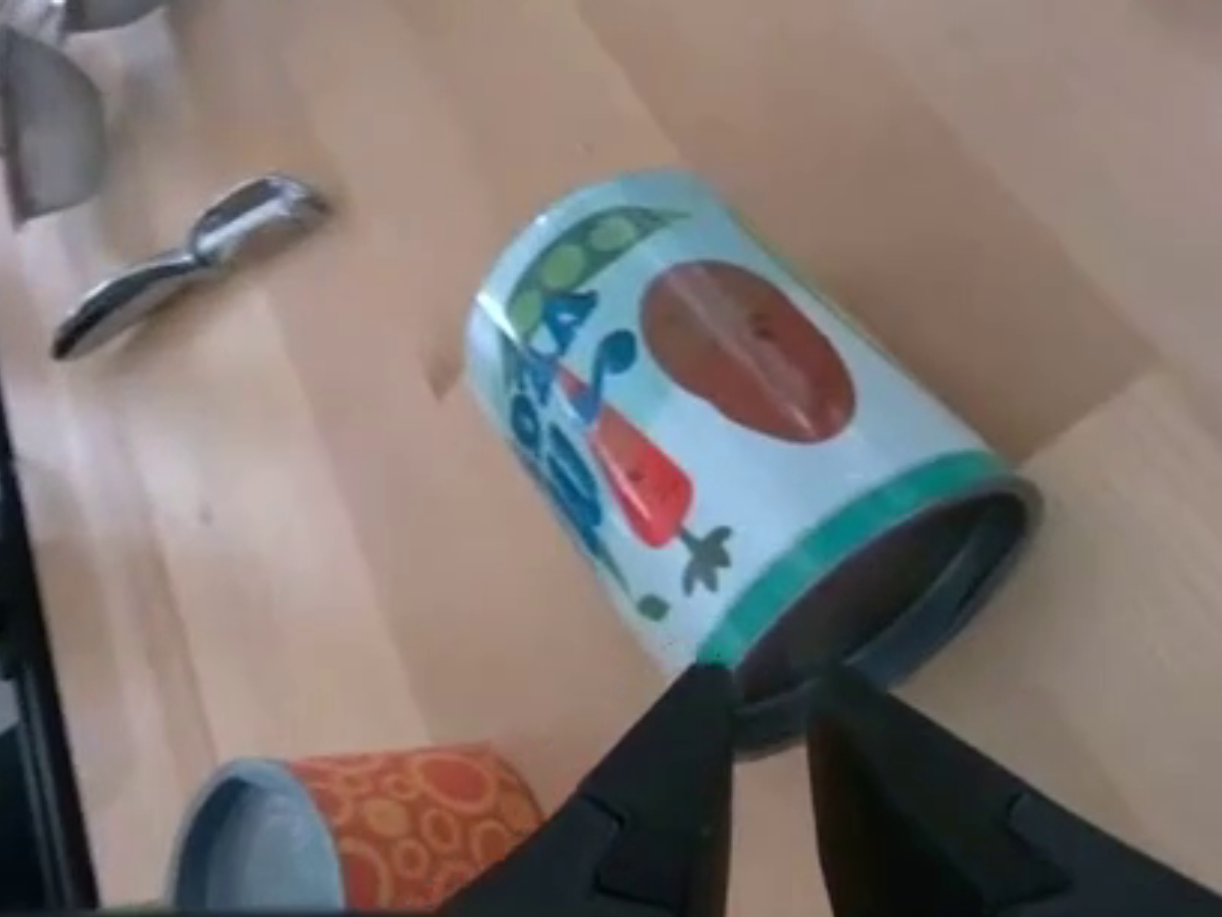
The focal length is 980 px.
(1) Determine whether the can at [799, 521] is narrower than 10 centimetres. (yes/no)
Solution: Yes.
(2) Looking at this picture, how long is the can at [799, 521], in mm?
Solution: Around 95 millimetres long.
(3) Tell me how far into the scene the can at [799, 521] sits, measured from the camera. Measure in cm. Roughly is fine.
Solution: The camera is 12 centimetres from the can at [799, 521].
